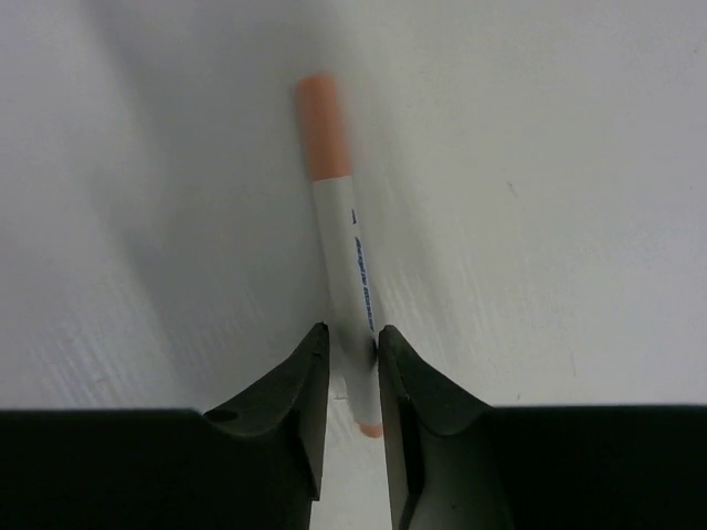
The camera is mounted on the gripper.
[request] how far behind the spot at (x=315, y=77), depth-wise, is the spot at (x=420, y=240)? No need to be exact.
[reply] About 0.02 m
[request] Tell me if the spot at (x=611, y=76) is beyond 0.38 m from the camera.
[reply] Nope
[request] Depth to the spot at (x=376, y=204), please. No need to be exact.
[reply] About 0.15 m
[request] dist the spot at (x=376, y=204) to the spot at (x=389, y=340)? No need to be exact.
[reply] About 0.05 m
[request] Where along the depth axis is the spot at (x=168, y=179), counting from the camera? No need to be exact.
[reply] About 0.13 m
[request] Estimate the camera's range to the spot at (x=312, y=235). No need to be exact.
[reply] About 0.14 m
